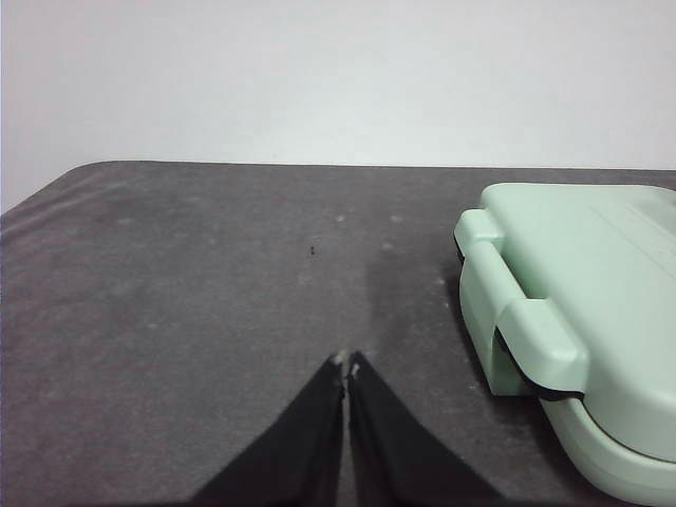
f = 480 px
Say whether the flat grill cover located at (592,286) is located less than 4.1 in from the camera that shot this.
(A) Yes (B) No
(B)
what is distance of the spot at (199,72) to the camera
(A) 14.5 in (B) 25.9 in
(B)
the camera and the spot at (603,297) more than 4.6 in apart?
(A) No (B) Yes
(B)
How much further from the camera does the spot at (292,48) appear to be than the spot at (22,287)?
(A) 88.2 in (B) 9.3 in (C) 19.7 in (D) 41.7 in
(B)
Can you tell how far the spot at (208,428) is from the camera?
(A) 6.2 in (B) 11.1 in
(B)
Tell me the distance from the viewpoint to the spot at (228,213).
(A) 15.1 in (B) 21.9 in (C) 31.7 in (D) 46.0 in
(B)
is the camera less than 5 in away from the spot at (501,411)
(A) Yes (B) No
(B)
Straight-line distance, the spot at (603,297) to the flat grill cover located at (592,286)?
0.4 in
